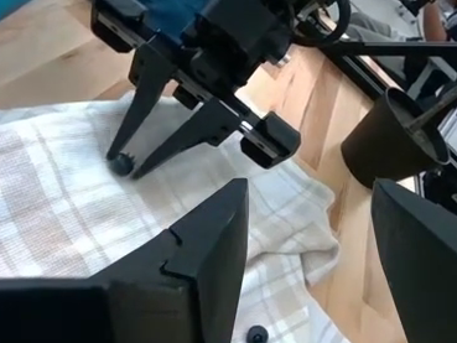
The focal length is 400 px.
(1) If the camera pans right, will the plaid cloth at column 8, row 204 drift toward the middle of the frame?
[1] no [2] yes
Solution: [1] no
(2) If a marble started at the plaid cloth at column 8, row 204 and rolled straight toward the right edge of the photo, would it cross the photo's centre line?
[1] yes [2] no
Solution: [1] yes
